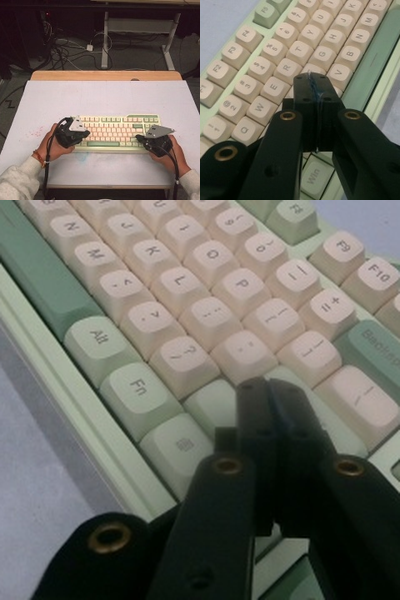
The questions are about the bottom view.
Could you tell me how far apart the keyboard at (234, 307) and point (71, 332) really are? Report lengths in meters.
Close to 0.057 m.

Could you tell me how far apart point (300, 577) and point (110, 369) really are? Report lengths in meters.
Close to 0.081 m.

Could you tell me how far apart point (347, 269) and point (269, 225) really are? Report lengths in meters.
Close to 0.042 m.

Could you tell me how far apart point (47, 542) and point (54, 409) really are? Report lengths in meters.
Close to 0.047 m.

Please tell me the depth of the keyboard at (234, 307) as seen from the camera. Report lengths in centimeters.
Roughly 13.5 cm from the viewpoint.

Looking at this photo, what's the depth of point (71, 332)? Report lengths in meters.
Its depth is about 0.122 m.

